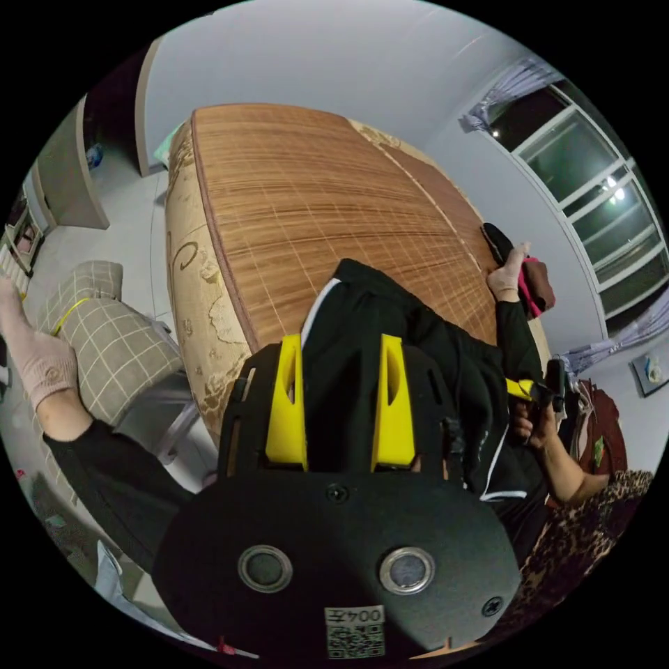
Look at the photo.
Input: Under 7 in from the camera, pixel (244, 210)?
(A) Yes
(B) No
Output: B
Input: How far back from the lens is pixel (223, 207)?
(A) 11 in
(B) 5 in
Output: A
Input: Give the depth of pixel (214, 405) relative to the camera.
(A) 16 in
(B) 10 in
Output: B
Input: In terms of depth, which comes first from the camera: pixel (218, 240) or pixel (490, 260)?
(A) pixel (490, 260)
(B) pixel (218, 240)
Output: B
